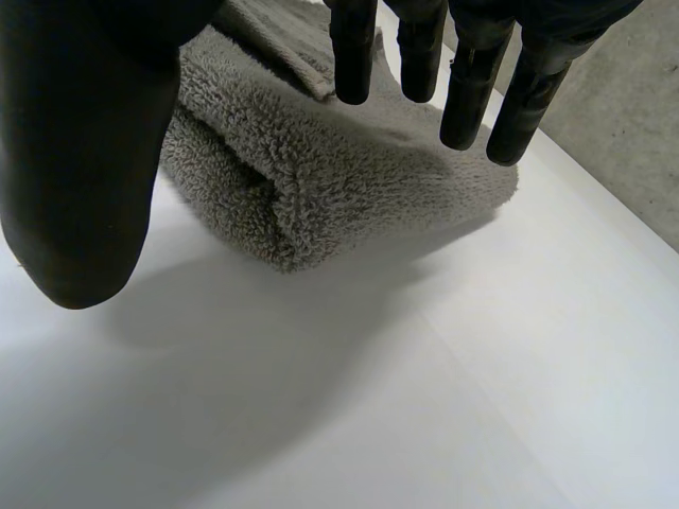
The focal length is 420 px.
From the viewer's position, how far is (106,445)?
0.347 ft

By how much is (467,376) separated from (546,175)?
1.226ft

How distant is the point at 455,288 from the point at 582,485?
0.10 metres

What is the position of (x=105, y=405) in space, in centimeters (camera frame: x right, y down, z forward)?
(-6.2, 4.1, 11.1)

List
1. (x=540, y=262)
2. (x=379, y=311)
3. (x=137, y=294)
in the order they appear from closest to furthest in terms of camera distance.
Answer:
(x=137, y=294), (x=379, y=311), (x=540, y=262)

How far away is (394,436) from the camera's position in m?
0.14

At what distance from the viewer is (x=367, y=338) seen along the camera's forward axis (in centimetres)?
16.3

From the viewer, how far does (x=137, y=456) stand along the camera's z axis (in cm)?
10.7

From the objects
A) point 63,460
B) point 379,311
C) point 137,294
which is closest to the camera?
point 63,460

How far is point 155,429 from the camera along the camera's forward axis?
112 millimetres

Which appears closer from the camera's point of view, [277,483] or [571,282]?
[277,483]

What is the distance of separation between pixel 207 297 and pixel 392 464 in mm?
82

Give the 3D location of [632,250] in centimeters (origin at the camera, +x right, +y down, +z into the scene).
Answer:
(31.3, 0.0, 43.6)

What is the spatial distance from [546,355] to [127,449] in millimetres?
196

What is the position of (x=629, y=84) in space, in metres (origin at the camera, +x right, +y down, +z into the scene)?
(0.393, -0.223, 0.554)

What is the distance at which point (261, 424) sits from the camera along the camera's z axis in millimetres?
124

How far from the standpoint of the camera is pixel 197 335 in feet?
0.44

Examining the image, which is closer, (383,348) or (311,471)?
(311,471)

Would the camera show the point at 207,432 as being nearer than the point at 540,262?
Yes

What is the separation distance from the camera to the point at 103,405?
111mm

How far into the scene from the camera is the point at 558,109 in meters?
0.62

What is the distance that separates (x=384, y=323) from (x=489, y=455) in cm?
6.2

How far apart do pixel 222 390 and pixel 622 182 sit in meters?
0.64
